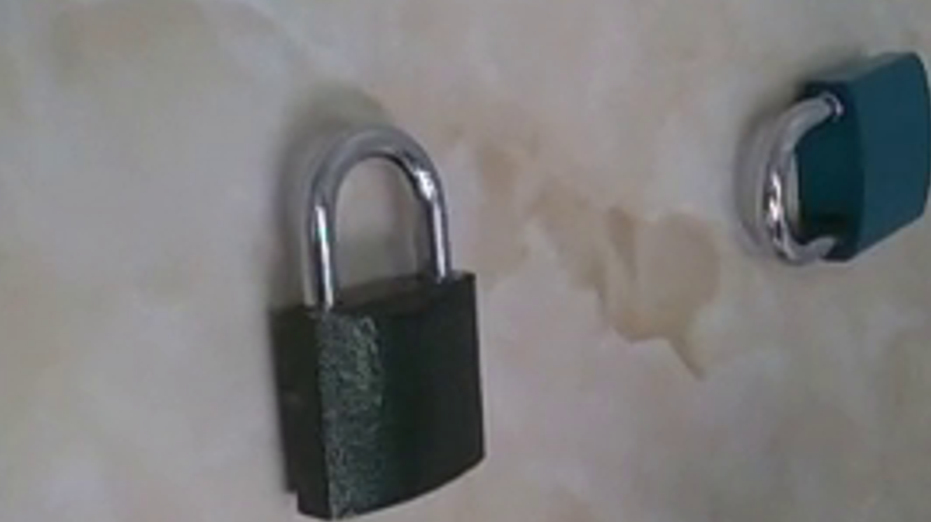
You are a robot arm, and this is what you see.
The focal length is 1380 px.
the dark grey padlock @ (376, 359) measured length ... 5.0 centimetres
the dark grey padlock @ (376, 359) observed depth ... 18.1 centimetres
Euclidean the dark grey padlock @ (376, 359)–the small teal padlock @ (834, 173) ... 13.6 centimetres
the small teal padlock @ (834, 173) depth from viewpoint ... 27.7 centimetres
